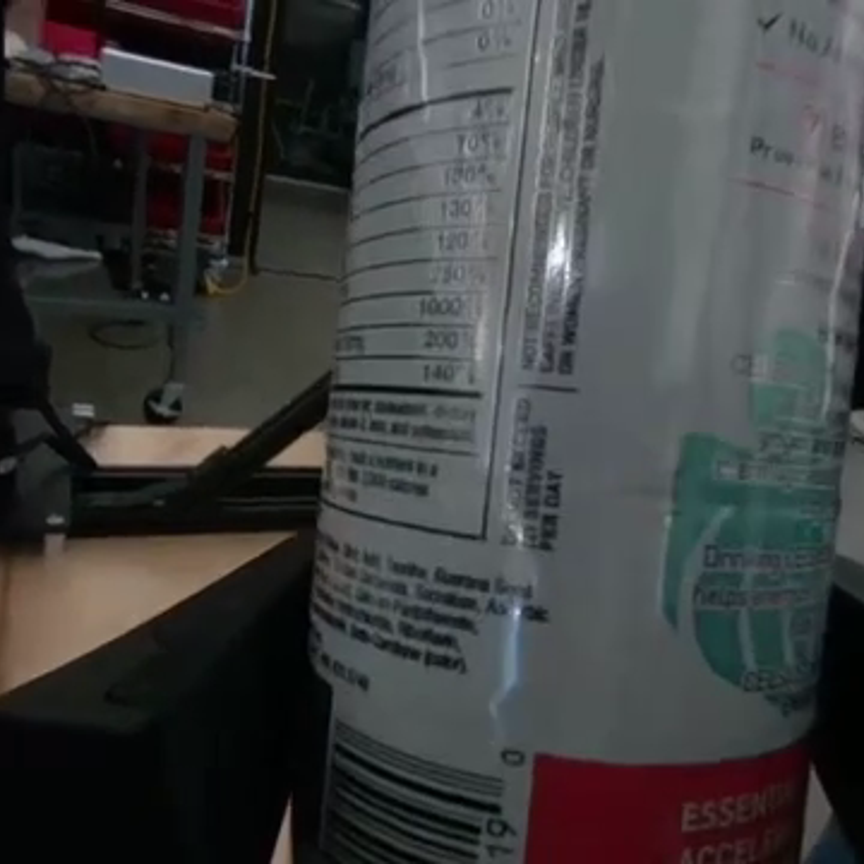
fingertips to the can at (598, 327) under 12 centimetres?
Yep

